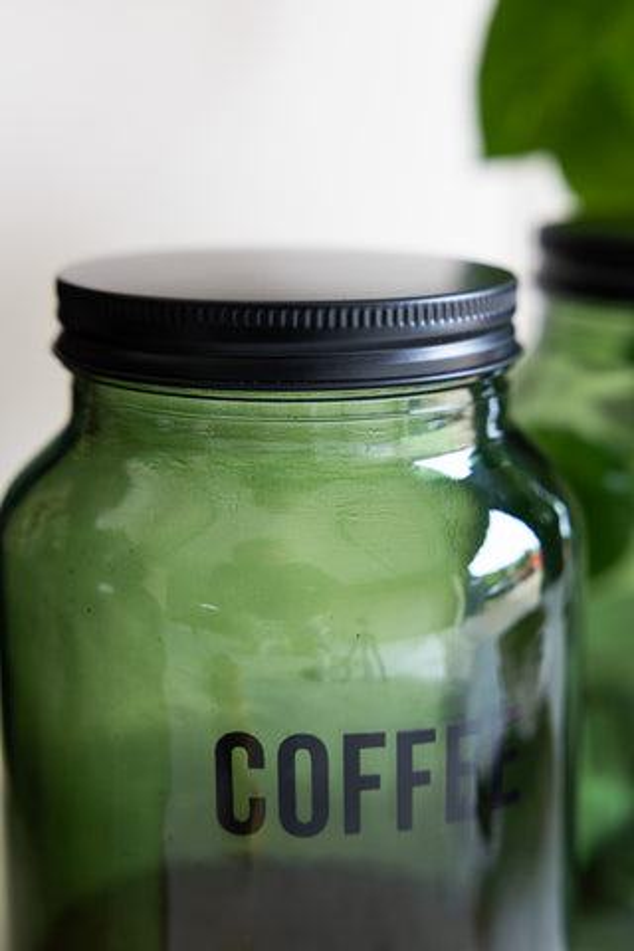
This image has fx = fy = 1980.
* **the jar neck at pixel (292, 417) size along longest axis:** 9 centimetres.
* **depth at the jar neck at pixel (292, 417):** 42 centimetres.
